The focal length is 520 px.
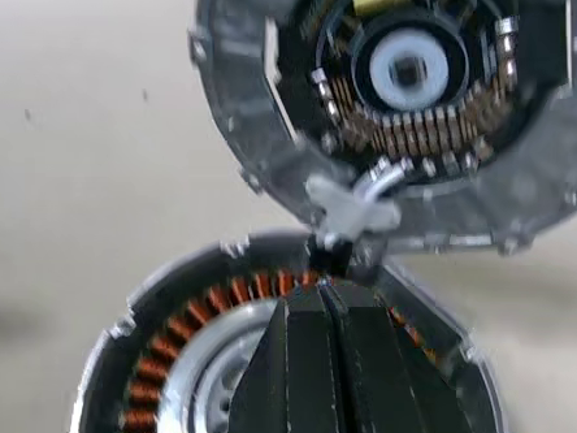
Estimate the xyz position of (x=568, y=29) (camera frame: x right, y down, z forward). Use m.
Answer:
(0.045, -0.030, 0.085)

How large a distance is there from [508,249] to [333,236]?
0.037 m

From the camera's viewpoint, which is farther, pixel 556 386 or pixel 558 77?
pixel 556 386

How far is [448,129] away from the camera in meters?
0.103

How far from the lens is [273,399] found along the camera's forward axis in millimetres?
66

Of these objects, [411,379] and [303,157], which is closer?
[411,379]

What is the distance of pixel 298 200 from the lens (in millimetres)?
118

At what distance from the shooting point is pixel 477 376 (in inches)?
4.20

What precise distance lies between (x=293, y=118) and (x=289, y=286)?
39mm

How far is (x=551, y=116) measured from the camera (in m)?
0.094

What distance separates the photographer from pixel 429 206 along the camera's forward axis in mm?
111

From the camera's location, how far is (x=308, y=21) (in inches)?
3.86

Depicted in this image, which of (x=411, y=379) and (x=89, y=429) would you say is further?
(x=89, y=429)

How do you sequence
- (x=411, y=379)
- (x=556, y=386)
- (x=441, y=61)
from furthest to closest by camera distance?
1. (x=556, y=386)
2. (x=441, y=61)
3. (x=411, y=379)

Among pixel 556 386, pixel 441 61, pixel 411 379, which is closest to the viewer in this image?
pixel 411 379

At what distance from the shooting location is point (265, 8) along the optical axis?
0.317 ft

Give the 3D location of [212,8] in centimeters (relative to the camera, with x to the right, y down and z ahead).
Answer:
(-1.4, -3.9, 9.7)

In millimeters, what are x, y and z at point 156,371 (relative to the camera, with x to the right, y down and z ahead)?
(-31, 36, 115)

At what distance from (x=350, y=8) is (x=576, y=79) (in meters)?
0.041

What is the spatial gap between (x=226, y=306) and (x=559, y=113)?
0.080m

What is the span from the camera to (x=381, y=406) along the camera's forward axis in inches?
2.52

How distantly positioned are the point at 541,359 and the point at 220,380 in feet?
0.287

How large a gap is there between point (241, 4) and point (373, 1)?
24 mm
